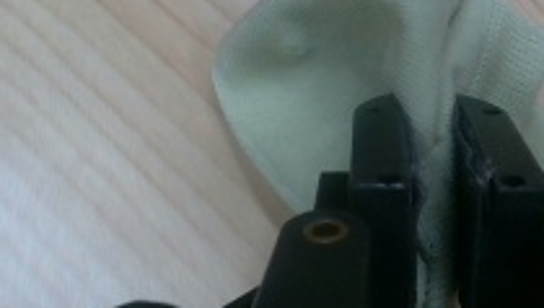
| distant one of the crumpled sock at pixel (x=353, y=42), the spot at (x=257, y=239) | the spot at (x=257, y=239) |
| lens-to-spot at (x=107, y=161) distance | 0.121 m |
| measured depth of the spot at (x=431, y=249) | 0.086 m |
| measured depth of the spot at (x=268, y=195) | 0.107 m |
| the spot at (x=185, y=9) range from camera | 0.124 m |
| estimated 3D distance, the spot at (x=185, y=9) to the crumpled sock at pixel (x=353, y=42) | 0.045 m |
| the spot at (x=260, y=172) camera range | 0.106 m |
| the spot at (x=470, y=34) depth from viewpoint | 0.099 m |
